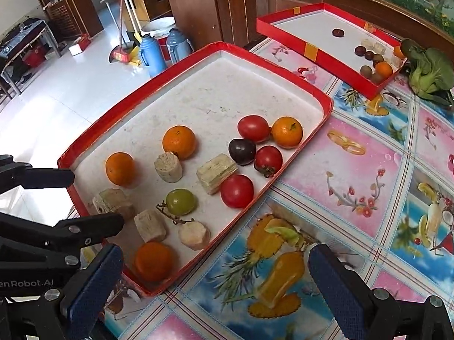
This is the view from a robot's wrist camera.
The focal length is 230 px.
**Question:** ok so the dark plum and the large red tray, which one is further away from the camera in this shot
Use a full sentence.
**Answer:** Between the dark plum and the large red tray, the greater distance from the camera belongs to the large red tray.

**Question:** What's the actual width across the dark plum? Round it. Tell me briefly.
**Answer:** The dark plum is roughly 0.03 m across.

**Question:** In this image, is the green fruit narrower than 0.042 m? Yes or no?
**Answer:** Yes.

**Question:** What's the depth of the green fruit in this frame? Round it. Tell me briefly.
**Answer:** The green fruit sits 0.21 m from the camera.

